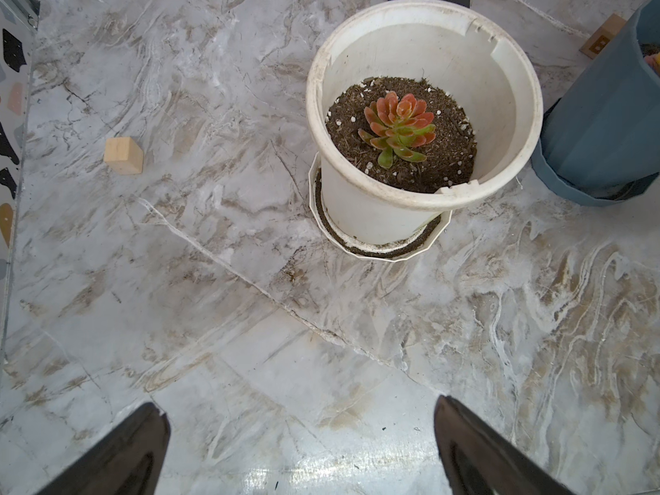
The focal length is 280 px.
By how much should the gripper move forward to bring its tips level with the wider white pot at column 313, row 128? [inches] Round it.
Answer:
6
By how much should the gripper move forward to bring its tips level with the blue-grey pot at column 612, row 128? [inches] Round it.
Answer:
8
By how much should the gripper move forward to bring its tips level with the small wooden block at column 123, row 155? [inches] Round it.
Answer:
11
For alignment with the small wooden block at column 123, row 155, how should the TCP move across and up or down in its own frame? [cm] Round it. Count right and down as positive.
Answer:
(-21, -4)
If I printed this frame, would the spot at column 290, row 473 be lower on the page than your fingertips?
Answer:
yes
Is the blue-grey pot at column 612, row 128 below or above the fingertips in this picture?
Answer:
above
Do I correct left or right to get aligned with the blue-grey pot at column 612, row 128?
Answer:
right
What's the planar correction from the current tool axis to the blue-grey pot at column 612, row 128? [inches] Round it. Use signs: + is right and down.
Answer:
(11, -3)
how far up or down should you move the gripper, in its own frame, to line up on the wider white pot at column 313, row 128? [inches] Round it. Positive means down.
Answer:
-3
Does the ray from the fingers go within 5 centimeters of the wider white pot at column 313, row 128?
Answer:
no
